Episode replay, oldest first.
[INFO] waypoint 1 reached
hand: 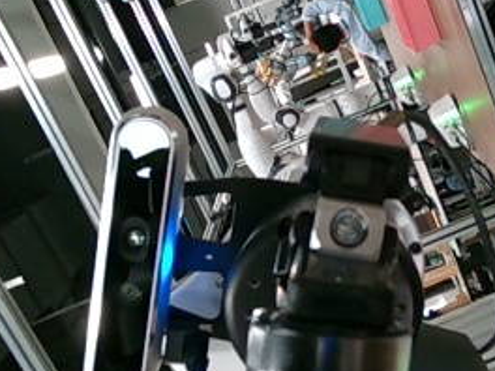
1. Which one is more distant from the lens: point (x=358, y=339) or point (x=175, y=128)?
Point (x=175, y=128).
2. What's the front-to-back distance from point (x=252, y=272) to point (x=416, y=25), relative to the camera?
2.302 m.
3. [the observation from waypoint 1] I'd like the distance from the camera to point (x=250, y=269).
0.314 m.
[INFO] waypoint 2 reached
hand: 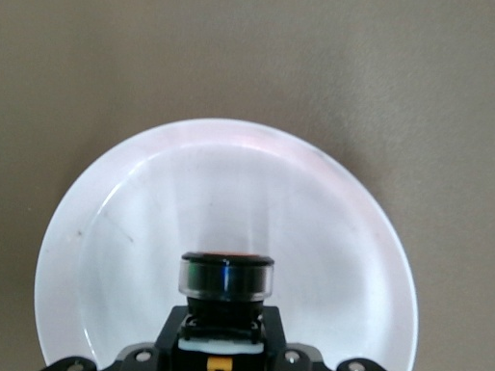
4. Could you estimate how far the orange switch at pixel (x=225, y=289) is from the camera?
0.134 m.
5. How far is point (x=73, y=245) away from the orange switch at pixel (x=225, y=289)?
0.103 m.
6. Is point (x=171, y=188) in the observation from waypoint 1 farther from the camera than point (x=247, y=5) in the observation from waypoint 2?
Yes.
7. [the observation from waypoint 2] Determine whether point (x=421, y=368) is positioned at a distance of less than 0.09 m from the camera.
No.
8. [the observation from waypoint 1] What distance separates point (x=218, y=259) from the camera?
0.334 m.
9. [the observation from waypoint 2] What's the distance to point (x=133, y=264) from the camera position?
0.194 m.
